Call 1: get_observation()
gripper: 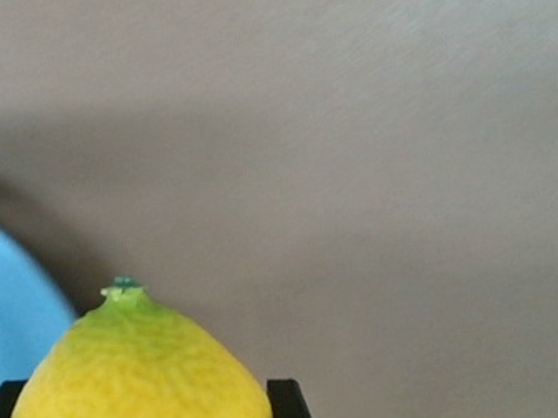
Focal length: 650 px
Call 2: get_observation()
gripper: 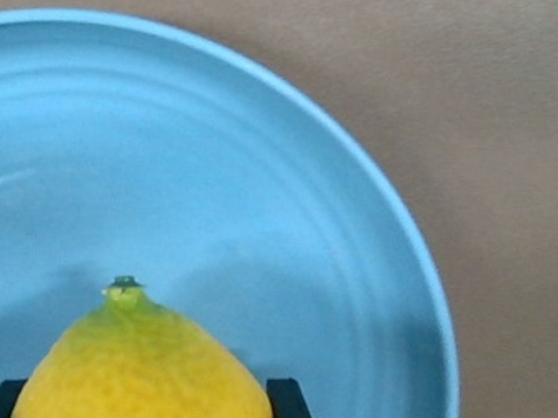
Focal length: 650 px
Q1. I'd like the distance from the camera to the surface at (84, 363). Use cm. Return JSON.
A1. {"result_cm": 13.1}

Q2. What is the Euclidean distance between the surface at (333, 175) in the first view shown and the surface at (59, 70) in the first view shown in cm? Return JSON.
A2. {"result_cm": 11.0}

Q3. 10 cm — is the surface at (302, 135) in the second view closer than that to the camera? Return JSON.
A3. {"result": false}

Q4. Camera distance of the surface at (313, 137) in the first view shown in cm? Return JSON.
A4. {"result_cm": 24.4}

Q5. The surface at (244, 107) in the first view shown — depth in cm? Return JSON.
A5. {"result_cm": 23.9}

